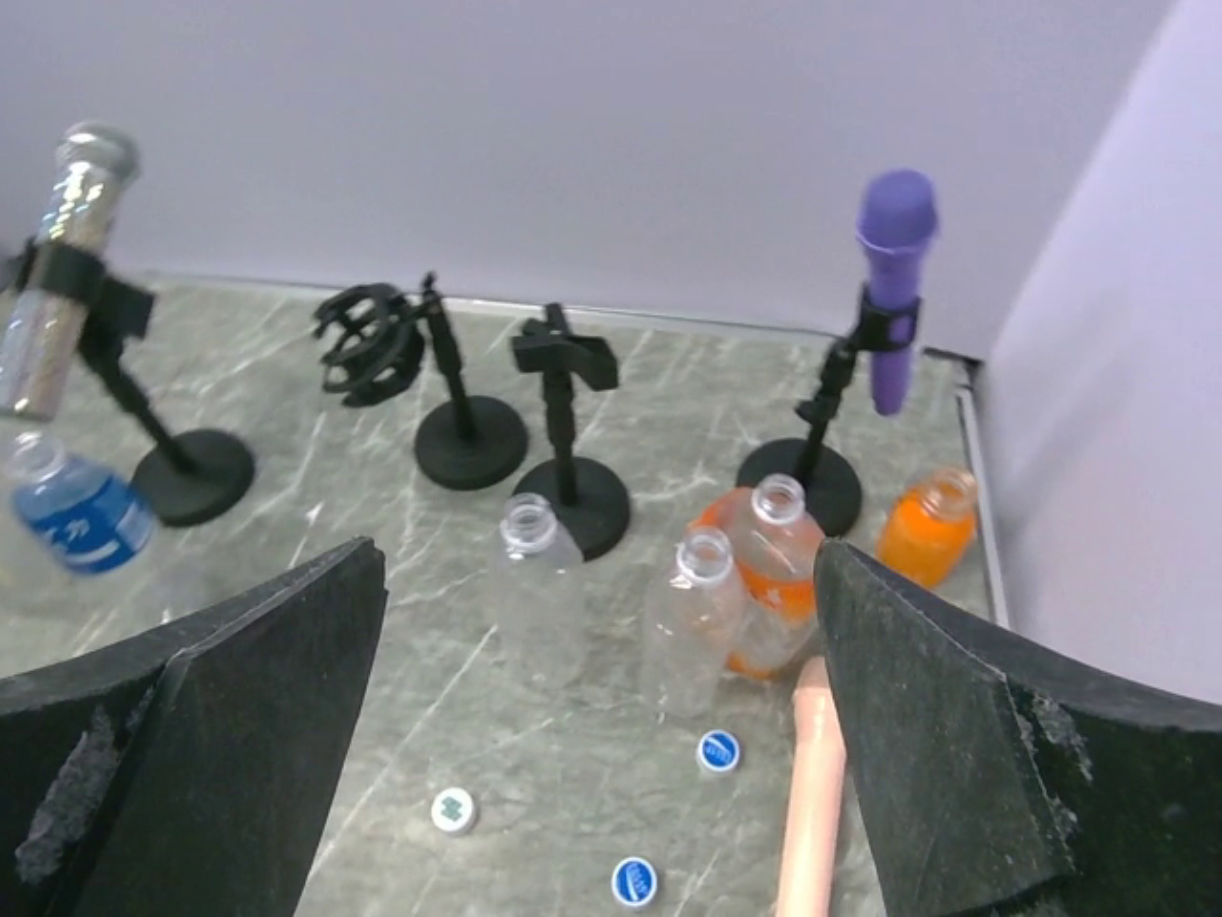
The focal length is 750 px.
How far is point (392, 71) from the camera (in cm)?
67.7
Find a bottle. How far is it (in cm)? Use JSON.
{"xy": [694, 616], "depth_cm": 44.5}
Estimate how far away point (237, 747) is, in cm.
9.3
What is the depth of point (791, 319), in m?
0.832
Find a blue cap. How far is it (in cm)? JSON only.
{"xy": [634, 879], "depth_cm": 49.6}
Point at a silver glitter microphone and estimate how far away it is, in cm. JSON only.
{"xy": [100, 157], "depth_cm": 55.2}
